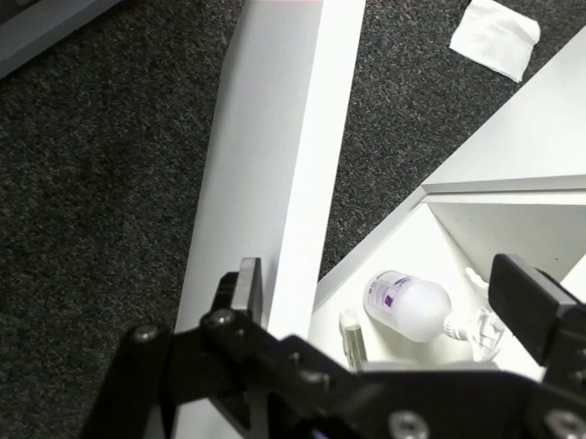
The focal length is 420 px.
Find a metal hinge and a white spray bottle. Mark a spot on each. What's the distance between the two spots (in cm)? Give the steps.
Metal hinge: at (353, 345), depth: about 66.3 cm
White spray bottle: at (408, 307), depth: about 56.5 cm
Gap across the image: about 10.1 cm
Depth gap = 66.3 - 56.5 = 9.8 cm
Distance = sqrt(gap across the image^2 + depth gap^2) = sqrt(10.1^2 + 9.8^2) = 14.1 cm
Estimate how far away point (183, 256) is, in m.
0.76
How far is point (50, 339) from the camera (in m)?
0.71
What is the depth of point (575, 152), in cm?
48.3
